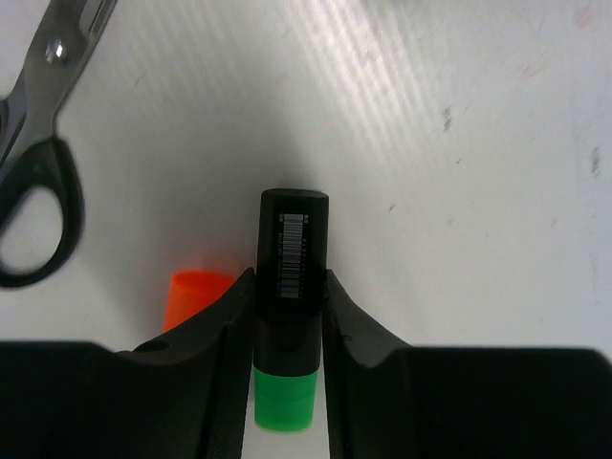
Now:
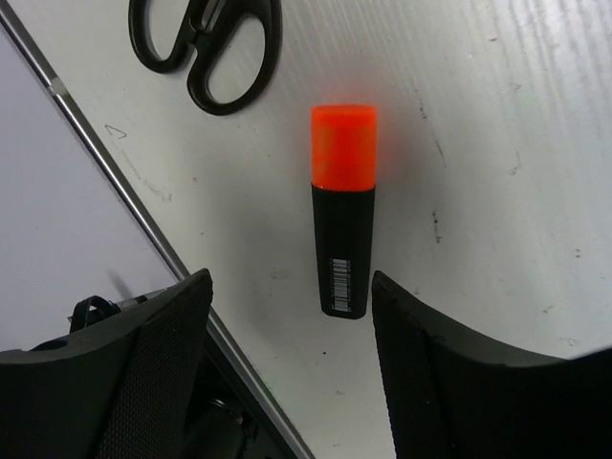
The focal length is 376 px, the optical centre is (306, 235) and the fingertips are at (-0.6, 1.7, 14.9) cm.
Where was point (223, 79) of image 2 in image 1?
[18, 247]
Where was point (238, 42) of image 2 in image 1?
[30, 210]
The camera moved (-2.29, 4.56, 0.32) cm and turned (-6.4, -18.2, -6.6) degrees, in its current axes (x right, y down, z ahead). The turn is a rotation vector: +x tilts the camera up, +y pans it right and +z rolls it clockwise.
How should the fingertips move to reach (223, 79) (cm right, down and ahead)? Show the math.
Match in image 1: (18, 247)
Lens distortion: small
Corrected for the turn = (18, 247) rotated by (6.4, 18.2, 6.6) degrees = (176, 184)
Disparity in y = 184 - 79 = 105 px
Pixels from centre = 184 - 235 = -51 px
Depth = (focal length · move down - pixels from centre · move ahead) / disparity = (376 · 4.56 - (-51) · 0.32) / 105 = (1714.56 - (-16.32)) / 105 = 1730.88 / 105 = 16.5 cm
Right of the camera = (x - centre x) · depth / focal length = (223 - 306) · 16.5 / 376 = -3.6 cm
Down from the camera = (y - centre y) · depth / focal length = (79 - 235) · 16.5 / 376 = -6.8 cm
From the fingertips = (right, down, depth) - fingertips = (-3.6, -6.8, 16.5) - (-0.6, 1.7, 14.9) = (-3.0, -8.5, 1.6) cm
If I closed now, would that point be between the fingertips? no
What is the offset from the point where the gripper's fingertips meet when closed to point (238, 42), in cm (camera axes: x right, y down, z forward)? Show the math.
Match in image 1: (30, 210)
Lens distortion: small
Corrected for the turn = (30, 210) rotated by (6.4, 18.2, 6.6) degrees = (186, 153)
Disparity in y = 153 - 42 = 111 px
Pixels from centre = 153 - 235 = -82 px
Depth = (focal length · move down - pixels from centre · move ahead) / disparity = (376 · 4.56 - (-82) · 0.32) / 111 = (1714.56 - (-26.24)) / 111 = 1740.8 / 111 = 15.7 cm
Right of the camera = (x - centre x) · depth / focal length = (238 - 306) · 15.7 / 376 = -2.8 cm
Down from the camera = (y - centre y) · depth / focal length = (42 - 235) · 15.7 / 376 = -8.1 cm
From the fingertips = (right, down, depth) - fingertips = (-2.8, -8.1, 15.7) - (-0.6, 1.7, 14.9) = (-2.2, -9.8, 0.8) cm
If I closed now, would that point be between the fingertips? no
